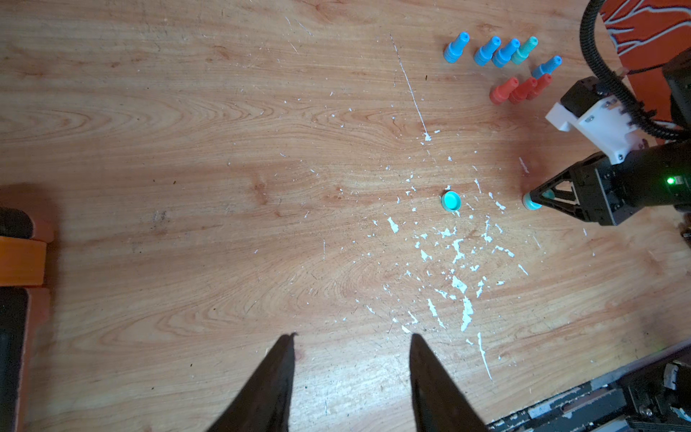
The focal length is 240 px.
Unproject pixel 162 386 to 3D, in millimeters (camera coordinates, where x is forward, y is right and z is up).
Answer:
(219, -169, -150)

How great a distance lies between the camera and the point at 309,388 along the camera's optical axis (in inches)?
9.66

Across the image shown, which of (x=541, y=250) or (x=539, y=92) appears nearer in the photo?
(x=541, y=250)

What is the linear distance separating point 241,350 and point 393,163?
0.885ft

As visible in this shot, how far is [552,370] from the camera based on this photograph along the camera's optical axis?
1.032 ft

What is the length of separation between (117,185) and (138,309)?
119 millimetres

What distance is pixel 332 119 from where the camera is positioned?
325 mm

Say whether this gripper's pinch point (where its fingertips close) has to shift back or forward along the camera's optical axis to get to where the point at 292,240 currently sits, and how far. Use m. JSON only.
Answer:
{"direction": "forward", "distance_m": 0.180}

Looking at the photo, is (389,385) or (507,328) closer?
(389,385)

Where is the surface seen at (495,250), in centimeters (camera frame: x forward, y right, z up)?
(33.8, 20.4, -5.3)

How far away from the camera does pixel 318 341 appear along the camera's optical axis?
25.8 centimetres

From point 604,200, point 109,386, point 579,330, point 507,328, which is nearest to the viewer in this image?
point 109,386

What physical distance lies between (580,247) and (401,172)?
30.9 centimetres

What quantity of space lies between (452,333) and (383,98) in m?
0.309

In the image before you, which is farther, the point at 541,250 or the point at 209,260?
the point at 541,250

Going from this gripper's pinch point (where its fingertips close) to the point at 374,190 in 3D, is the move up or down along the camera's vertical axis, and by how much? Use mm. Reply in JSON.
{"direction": "up", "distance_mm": 74}

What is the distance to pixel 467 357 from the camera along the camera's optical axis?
0.958 feet

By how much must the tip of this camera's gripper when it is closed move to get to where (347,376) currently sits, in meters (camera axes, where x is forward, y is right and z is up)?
(0.161, -0.001, -0.115)

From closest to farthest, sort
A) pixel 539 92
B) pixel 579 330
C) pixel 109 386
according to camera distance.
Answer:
pixel 109 386 < pixel 579 330 < pixel 539 92

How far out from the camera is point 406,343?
0.914 ft

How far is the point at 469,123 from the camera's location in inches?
15.09

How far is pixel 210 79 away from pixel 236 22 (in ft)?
0.306

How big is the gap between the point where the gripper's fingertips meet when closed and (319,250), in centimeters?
18.8

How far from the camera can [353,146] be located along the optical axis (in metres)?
0.324

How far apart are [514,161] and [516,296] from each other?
196mm

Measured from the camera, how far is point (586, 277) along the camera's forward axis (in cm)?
36.5

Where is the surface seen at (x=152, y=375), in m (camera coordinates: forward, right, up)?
(0.219, -0.178, -0.141)
